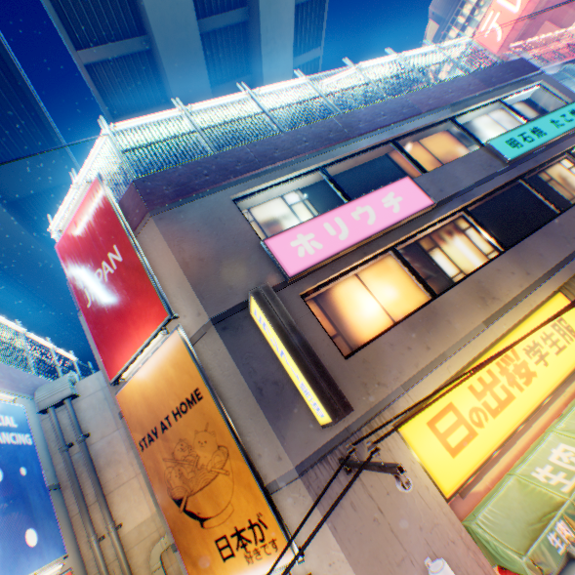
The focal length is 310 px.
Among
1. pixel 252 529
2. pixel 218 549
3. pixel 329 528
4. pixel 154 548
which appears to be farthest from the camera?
pixel 154 548

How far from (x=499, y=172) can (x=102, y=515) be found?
15623 mm

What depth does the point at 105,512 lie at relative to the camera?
9191 mm

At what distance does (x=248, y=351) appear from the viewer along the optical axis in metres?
5.87

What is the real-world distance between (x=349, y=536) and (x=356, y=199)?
6758 millimetres

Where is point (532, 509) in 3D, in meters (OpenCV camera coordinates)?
(3.89, 3.51, 4.88)

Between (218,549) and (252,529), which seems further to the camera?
(218,549)

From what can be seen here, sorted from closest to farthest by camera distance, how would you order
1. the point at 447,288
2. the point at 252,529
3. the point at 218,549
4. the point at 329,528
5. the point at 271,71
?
the point at 329,528 → the point at 252,529 → the point at 218,549 → the point at 447,288 → the point at 271,71

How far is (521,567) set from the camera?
425 centimetres

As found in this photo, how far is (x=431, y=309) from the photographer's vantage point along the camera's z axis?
6724 millimetres

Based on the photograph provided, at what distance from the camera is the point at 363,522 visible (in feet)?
15.9

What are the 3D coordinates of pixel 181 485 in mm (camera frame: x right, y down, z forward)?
(-2051, 3837, 6122)

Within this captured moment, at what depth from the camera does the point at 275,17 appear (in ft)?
53.1

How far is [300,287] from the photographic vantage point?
6624 mm

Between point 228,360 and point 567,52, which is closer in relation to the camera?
point 228,360

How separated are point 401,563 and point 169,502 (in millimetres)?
4371

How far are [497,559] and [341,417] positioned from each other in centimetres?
328

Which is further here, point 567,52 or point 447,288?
point 567,52

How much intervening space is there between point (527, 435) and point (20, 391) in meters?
13.7

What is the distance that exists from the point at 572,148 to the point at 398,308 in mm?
9262

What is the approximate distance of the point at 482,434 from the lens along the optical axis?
5748 millimetres

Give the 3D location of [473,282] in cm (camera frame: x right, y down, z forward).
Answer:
(436, -12, 719)

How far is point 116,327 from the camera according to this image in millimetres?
7276
